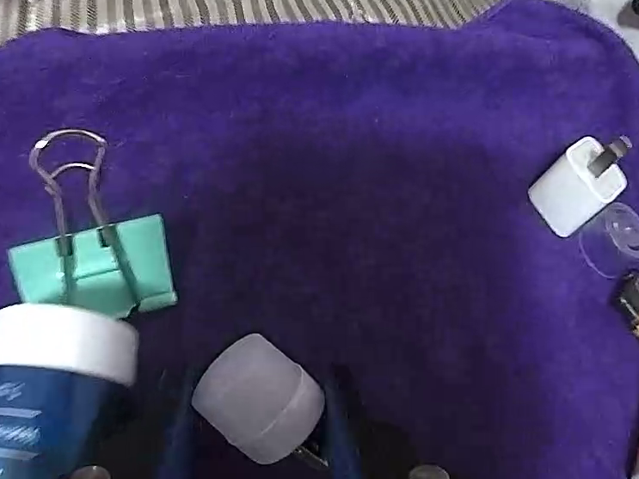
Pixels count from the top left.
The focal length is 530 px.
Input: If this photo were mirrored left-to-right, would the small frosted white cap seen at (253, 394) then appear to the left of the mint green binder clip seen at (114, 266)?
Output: yes
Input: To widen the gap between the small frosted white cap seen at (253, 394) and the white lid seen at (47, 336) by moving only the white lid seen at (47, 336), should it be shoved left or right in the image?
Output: left
